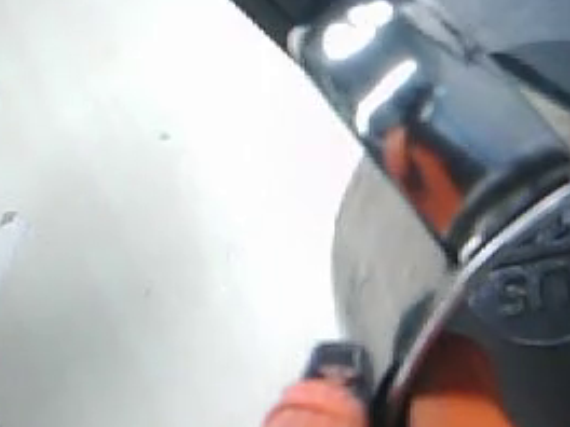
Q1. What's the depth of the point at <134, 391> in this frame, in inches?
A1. 19.3 inches

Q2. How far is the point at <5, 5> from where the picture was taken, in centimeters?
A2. 67.2 centimeters

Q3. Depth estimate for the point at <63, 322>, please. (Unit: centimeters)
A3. 53.2 centimeters

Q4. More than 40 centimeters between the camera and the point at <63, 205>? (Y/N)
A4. Y

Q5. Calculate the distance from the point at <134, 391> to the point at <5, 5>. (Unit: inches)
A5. 11.6 inches

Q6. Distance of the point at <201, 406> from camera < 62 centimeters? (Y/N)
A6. Y

